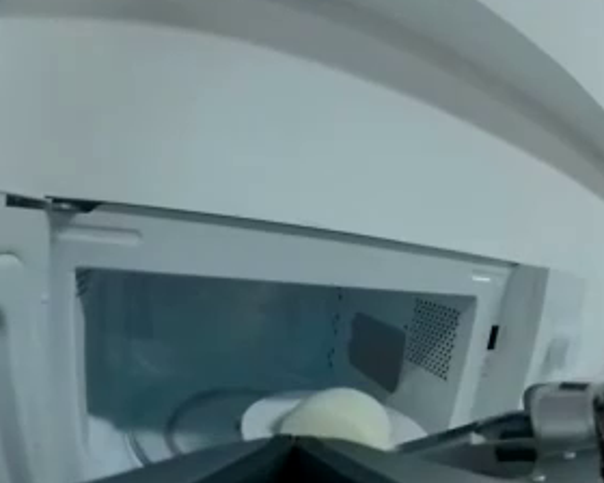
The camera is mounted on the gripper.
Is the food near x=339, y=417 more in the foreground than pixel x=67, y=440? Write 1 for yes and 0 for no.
0
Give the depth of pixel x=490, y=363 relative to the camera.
Measured from the camera, pixel x=490, y=363 is 0.252 m away.
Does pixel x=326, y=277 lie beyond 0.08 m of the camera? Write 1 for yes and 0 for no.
1
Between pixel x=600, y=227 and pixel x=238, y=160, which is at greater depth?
Comparing how far pixel x=600, y=227 and pixel x=238, y=160 are from the camera, the farther is pixel x=600, y=227.
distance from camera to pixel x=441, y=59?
The camera's distance to pixel x=441, y=59 comes out to 0.654 m.
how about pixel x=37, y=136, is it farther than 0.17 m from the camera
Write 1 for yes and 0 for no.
1
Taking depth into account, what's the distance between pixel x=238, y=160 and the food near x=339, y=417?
A string stretched from pixel x=238, y=160 to the food near x=339, y=417 would measure 0.406 m.
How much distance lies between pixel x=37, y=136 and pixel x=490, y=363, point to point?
The real-world distance between pixel x=37, y=136 and pixel x=490, y=363 is approximately 0.628 m.
